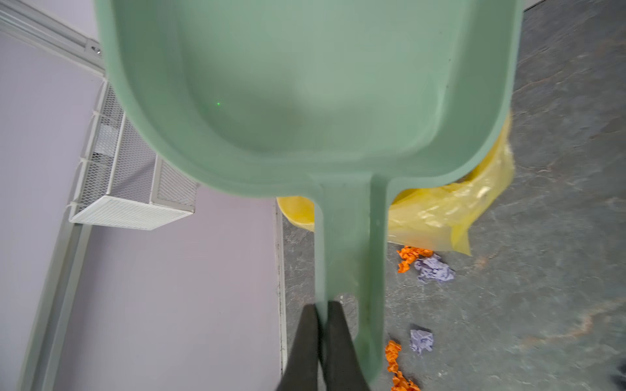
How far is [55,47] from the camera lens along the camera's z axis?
35.6 centimetres

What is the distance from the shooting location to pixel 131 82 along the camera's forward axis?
63 mm

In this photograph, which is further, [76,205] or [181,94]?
[76,205]

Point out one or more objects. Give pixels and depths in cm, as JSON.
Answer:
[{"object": "green dustpan", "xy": [305, 101], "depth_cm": 10.9}]

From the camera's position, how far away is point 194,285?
458 mm

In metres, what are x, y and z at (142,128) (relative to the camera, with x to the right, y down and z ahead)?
(-0.051, -0.017, 0.064)

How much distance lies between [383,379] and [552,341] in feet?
0.805

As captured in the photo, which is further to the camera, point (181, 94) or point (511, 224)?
point (511, 224)

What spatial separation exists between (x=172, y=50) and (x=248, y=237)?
0.536m

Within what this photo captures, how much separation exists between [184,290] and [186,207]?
0.222m

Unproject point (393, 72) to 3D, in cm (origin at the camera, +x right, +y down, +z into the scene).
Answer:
(3.9, -5.8, 11.4)

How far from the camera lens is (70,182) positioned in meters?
0.345

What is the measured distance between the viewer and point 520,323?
299mm

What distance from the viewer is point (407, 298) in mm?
385

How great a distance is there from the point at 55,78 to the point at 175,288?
387mm

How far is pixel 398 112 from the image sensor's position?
0.388ft

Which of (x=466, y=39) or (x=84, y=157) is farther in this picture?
(x=84, y=157)

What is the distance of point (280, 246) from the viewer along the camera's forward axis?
1.938ft
